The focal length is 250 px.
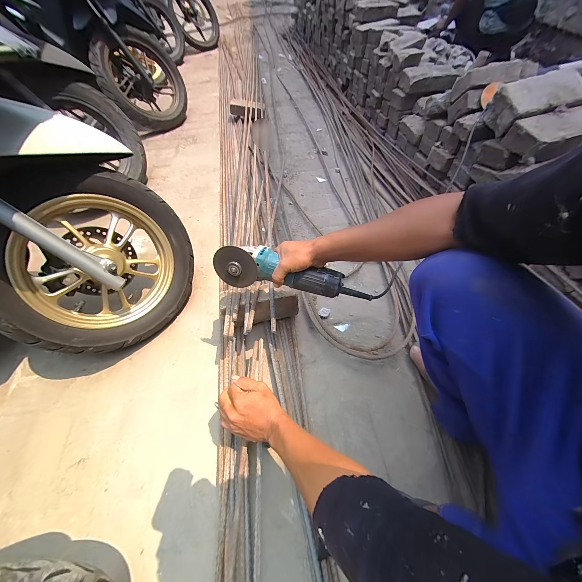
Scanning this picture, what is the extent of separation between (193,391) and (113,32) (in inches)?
68.30

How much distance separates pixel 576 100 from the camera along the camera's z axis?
2.086ft

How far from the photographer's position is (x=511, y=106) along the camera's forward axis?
25.21 inches

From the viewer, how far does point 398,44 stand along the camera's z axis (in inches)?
43.90

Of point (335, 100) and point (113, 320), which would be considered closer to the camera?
point (113, 320)

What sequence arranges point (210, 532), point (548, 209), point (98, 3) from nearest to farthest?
point (548, 209), point (210, 532), point (98, 3)

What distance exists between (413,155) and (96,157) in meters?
1.119

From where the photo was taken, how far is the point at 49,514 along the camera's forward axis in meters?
0.518

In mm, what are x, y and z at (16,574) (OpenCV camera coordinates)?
(-297, 307, 267)

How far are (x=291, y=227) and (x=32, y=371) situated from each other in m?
0.920

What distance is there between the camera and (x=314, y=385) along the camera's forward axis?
0.646 meters

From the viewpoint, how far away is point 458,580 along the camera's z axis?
160 millimetres

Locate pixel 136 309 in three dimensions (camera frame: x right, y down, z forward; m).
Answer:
(-0.433, 0.051, 0.688)

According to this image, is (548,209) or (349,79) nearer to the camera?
(548,209)

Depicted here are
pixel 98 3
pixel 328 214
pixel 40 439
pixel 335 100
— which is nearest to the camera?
pixel 40 439

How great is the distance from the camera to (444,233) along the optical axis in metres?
0.344

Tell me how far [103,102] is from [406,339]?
141.9 centimetres

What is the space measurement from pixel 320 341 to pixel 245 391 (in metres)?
0.311

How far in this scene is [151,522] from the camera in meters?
0.505

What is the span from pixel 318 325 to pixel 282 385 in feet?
0.614

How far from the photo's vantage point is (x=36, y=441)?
596mm

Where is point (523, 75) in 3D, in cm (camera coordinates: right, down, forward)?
(74.0, -68.7, 78.4)

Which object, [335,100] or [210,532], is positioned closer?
[210,532]
